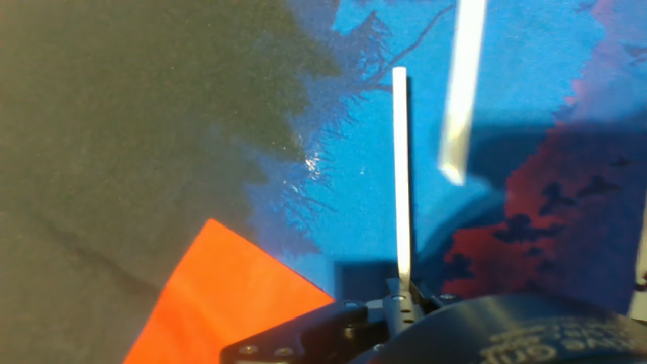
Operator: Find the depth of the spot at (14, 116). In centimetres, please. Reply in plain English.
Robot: The depth of the spot at (14, 116) is 24.7 cm.
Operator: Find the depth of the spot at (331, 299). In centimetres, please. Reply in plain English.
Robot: The depth of the spot at (331, 299) is 24.3 cm.
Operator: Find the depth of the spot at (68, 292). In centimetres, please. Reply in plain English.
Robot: The depth of the spot at (68, 292) is 25.4 cm.
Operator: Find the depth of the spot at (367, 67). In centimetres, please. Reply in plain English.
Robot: The depth of the spot at (367, 67) is 23.0 cm.
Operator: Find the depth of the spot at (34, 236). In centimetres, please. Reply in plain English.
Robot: The depth of the spot at (34, 236) is 25.2 cm.
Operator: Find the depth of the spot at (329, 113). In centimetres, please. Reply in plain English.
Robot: The depth of the spot at (329, 113) is 23.4 cm.
